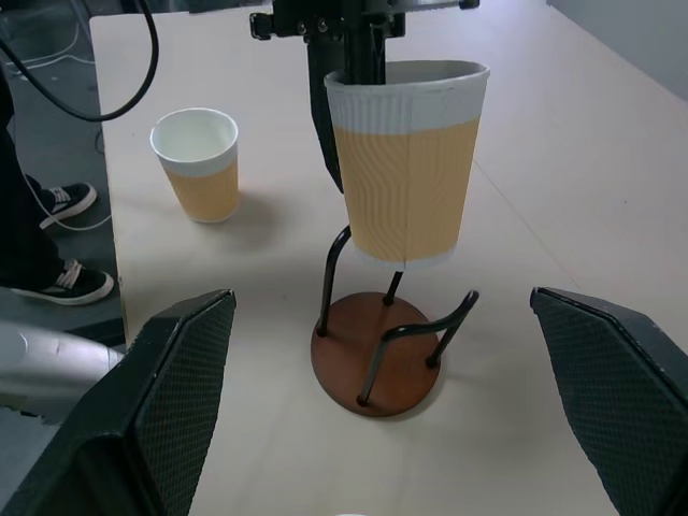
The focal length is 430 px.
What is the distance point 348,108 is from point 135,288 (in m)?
0.266

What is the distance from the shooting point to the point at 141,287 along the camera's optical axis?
1.165 ft

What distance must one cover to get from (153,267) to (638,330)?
0.365 meters

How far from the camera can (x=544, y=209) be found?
44.8cm

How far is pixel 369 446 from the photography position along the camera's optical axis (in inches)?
11.56

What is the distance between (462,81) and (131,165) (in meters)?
0.383

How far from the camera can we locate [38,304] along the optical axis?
3.691ft

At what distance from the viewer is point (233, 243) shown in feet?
1.281

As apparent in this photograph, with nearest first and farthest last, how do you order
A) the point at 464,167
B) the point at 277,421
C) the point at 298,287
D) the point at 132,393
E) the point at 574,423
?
the point at 132,393
the point at 574,423
the point at 464,167
the point at 277,421
the point at 298,287

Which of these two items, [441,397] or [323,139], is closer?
[323,139]

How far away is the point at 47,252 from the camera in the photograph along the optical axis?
3.432ft

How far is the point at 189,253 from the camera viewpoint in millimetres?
380

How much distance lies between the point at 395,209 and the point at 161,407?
0.150 m

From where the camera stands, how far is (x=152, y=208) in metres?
0.407

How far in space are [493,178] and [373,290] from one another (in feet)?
0.685

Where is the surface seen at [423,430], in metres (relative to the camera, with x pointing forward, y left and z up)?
(0.302, -0.060, -0.124)

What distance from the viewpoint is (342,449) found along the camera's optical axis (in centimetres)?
29.1

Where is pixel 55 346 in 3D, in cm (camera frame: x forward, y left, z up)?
(42.8, 29.1, -9.1)

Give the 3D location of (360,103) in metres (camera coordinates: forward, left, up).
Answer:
(0.169, -0.009, 0.062)

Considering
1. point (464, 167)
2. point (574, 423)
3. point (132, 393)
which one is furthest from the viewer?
point (464, 167)

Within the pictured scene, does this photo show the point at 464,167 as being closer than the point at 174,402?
No

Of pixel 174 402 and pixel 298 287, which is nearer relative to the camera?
pixel 174 402

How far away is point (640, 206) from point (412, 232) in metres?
0.396
